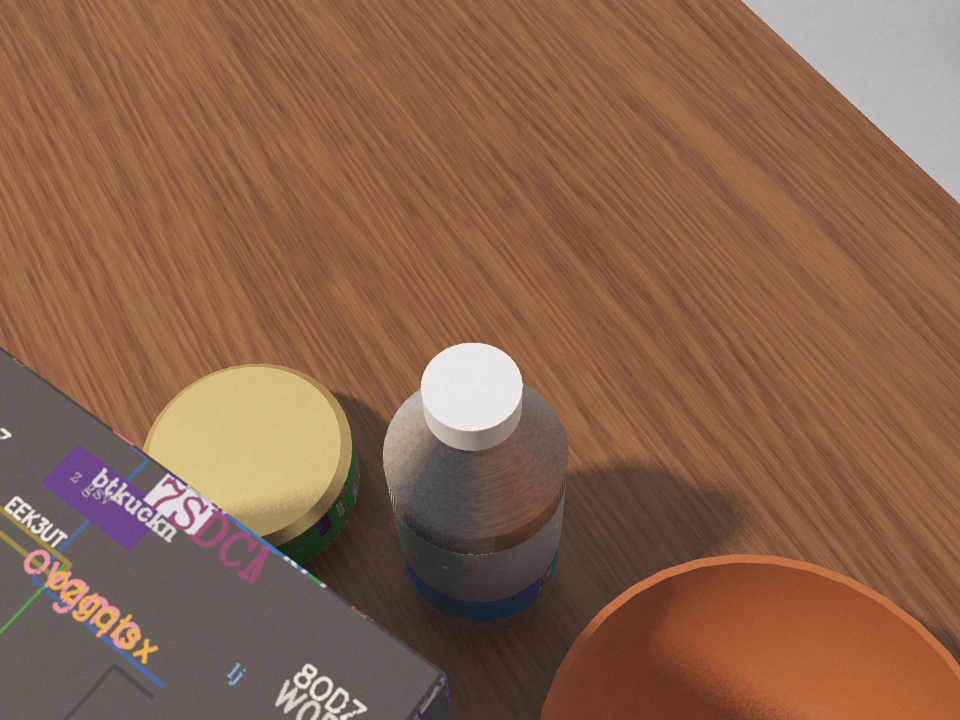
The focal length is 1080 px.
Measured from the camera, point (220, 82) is 23.1 in away.
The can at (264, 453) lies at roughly 16.9 in from the camera.
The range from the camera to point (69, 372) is 19.4 in.
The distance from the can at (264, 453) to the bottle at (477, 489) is 5.1 in.
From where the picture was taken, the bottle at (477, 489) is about 13.1 in away.
